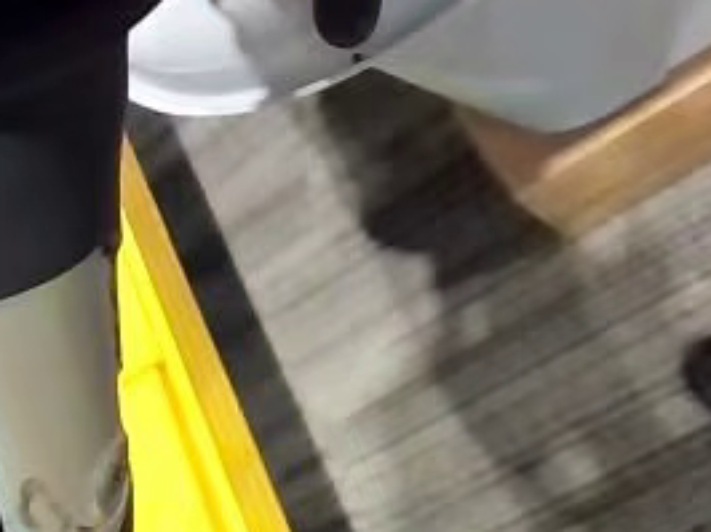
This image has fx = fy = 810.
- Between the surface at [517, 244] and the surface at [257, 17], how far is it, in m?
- Roughly 0.525 m.
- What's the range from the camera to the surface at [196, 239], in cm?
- 75.8 cm, roughly.
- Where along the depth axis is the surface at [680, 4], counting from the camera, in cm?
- It's roughly 33.7 cm from the lens.
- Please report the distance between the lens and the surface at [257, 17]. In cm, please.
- About 15.2 cm.
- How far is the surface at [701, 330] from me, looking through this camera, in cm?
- Maybe 60.8 cm.
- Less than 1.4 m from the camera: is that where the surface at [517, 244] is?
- yep
